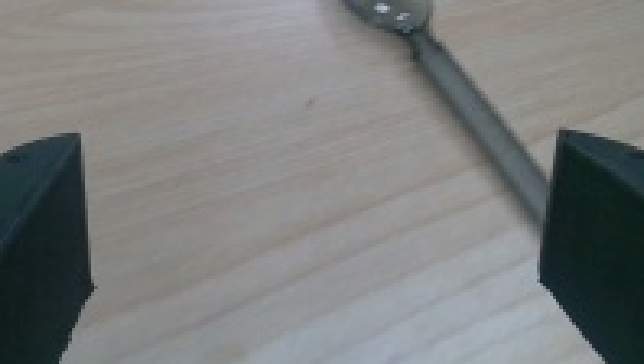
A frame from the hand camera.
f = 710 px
farthest of the spot at pixel (x=346, y=193) and the spork near (x=427, y=50): spork near (x=427, y=50)
the spot at pixel (x=343, y=128) or the spot at pixel (x=417, y=4) farther away: spot at pixel (x=417, y=4)
depth of the spot at pixel (x=284, y=86) (centimeters): 21.3
